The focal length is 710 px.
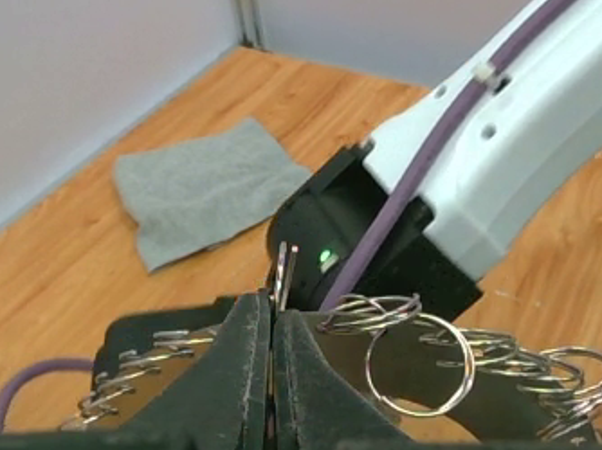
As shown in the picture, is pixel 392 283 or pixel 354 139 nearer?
pixel 392 283

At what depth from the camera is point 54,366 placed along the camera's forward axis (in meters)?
0.62

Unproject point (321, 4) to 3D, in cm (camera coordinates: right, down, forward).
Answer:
(2.9, -31.4, 100.5)

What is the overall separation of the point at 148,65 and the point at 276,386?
91.4 cm

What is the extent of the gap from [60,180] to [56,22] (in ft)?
0.62

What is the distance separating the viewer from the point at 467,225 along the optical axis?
270mm

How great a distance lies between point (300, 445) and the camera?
0.246 feet

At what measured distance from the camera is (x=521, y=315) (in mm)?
626

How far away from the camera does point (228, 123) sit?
912 mm

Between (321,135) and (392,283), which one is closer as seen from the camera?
(392,283)

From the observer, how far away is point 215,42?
3.469ft

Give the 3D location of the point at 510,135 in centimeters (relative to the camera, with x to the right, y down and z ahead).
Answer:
(7.8, -3.3, 26.5)

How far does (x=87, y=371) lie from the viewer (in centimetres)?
63.1

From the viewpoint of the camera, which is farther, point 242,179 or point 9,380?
point 242,179

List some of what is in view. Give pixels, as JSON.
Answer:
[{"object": "keyring", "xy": [417, 364]}]

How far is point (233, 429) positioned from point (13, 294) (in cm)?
70.3

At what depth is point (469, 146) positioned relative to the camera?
0.27 m

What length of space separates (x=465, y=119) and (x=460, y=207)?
37 mm
